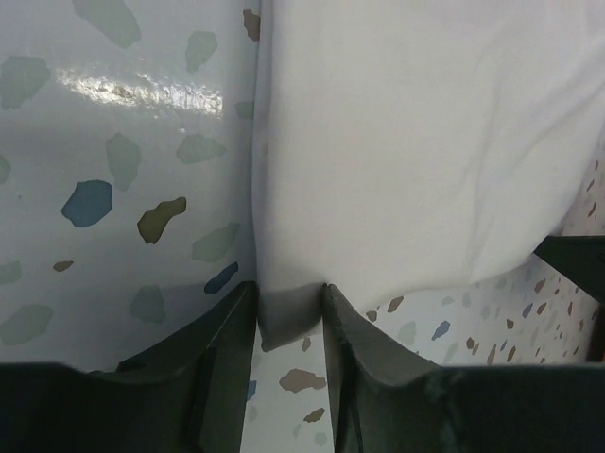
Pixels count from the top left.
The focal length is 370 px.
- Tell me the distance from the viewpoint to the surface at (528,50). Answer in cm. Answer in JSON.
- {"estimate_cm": 20.2}
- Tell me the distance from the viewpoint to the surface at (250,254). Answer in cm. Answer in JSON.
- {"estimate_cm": 14.9}
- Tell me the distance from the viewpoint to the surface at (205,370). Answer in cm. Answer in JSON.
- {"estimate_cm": 6.7}
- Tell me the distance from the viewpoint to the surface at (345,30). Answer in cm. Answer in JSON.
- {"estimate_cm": 14.0}
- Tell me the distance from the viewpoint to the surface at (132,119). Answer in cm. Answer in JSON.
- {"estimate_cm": 11.3}
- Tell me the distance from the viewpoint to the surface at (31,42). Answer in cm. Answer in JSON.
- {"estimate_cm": 9.6}
